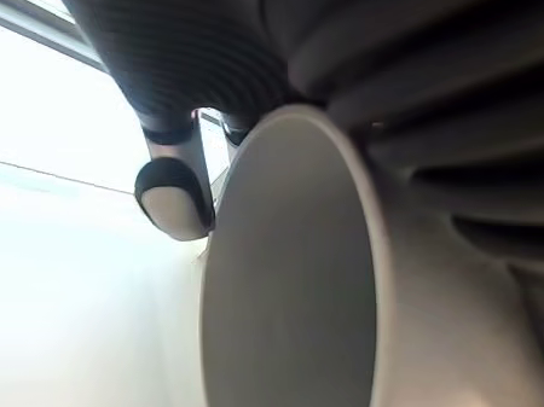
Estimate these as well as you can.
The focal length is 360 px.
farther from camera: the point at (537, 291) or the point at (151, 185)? The point at (151, 185)
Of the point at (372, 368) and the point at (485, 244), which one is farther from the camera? The point at (372, 368)
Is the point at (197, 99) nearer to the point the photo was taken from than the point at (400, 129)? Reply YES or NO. NO
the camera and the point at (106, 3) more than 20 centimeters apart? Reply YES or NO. NO
